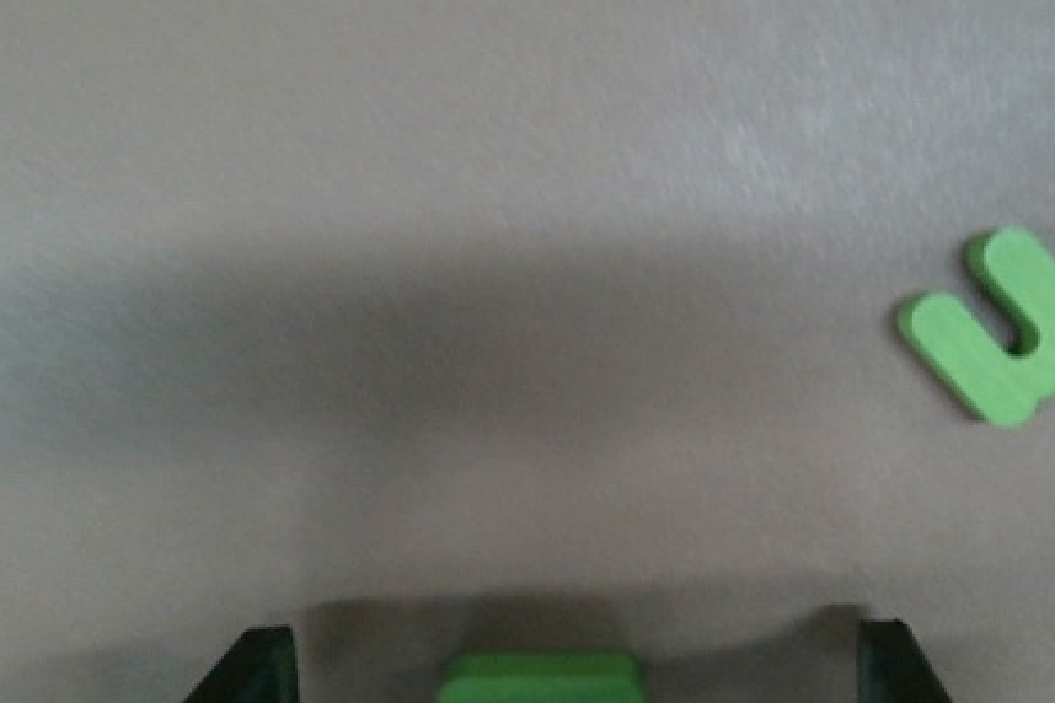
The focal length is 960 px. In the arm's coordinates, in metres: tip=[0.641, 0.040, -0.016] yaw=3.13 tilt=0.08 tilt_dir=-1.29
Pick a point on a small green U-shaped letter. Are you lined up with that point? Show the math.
Small green U-shaped letter: at (994, 382)
Spot straight below the gripper: (579, 640)
Error right in the image ≈ 0.064 m
Error up in the image ≈ 0.046 m
Image right, in the arm's axes = (cos(yaw), sin(yaw)) = (cos(3.13), sin(3.13)) = (-1.000, 0.012)
Image up, in the arm's axes = (-sin(yaw), cos(yaw)) = (-0.012, -1.000)
Move = error right × image right + error up × image up = 0.064 × (-1.000, 0.012) + 0.046 × (-0.012, -1.000) = (-0.065, -0.045) m
Goal = tip + move = (0.641, 0.040) + (-0.065, -0.045) = (0.576, -0.005) m
Length of the move = √((-0.065)² + (-0.045)²) = 0.079 m
Lined up (within 0.02 m)? 0.079 ≥ 0.02, so no
